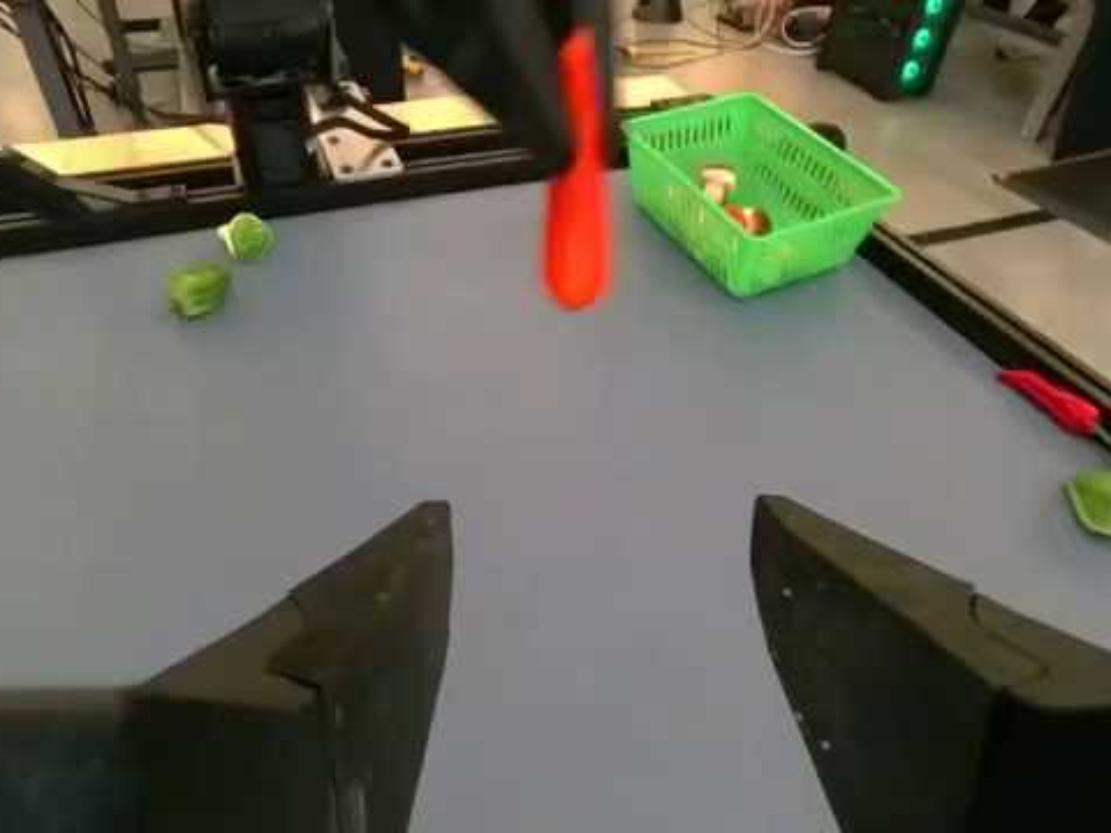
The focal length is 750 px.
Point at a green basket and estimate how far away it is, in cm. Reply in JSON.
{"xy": [815, 170], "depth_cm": 49.4}
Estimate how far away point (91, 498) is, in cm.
33.6
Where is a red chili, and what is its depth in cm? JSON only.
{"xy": [1068, 408], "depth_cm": 37.9}
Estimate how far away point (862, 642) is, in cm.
7.6
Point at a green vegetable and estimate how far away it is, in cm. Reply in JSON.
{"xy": [200, 281], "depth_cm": 43.5}
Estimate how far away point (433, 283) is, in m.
0.472
